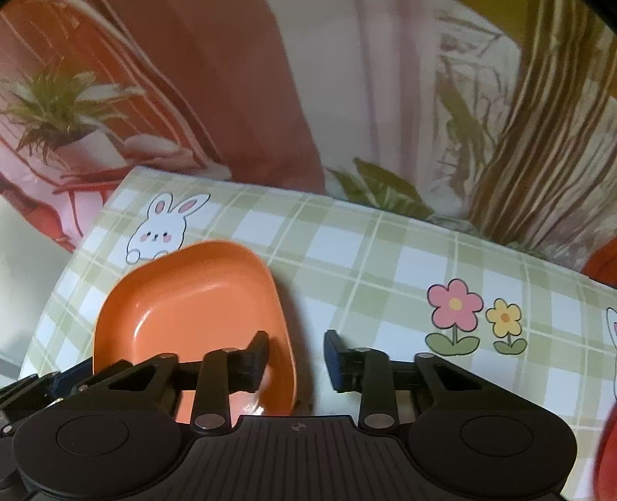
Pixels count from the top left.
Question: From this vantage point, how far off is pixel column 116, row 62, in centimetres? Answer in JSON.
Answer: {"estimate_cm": 16.1}

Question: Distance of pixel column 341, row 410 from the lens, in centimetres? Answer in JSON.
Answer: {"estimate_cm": 15.5}

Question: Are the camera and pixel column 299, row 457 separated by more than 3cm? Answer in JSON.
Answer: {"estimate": true}

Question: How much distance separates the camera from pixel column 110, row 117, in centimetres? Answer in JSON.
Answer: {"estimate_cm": 23.6}

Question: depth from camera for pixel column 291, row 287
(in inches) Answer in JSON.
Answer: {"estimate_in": 7.9}

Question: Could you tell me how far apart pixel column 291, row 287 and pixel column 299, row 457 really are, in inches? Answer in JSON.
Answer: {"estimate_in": 6.1}

